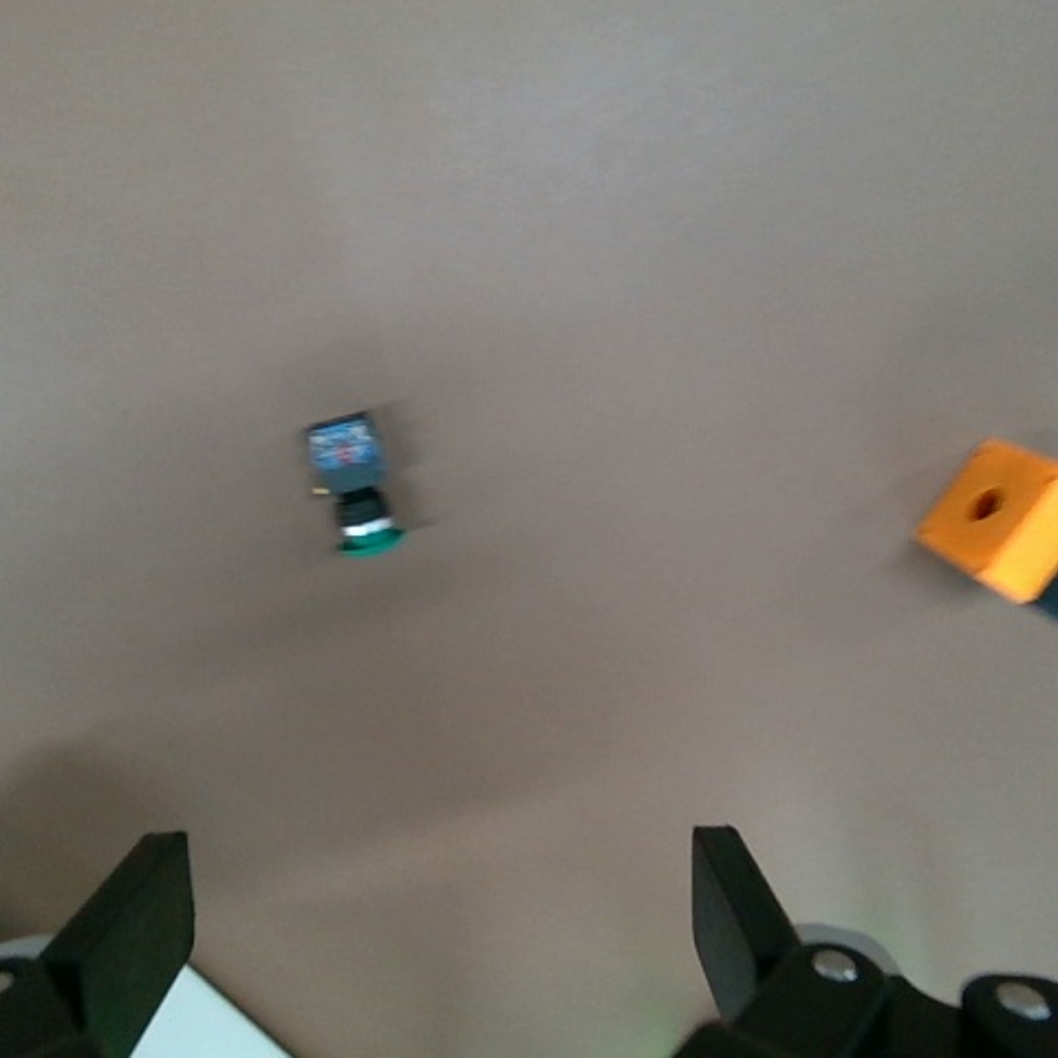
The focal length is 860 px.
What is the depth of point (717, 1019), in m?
0.646
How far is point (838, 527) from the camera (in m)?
0.530
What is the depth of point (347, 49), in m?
0.432
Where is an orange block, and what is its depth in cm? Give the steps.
Location: (1015, 516)
Opposite edges: (970, 574), (1057, 461)
Size in pixels = sqrt((1057 - 970)^2 + (574 - 461)^2) = 143 px
True size: about 7.5 cm
Distance = focal length * true size / size in pixels = 860 * 7.5 / 143 = 45.1 cm
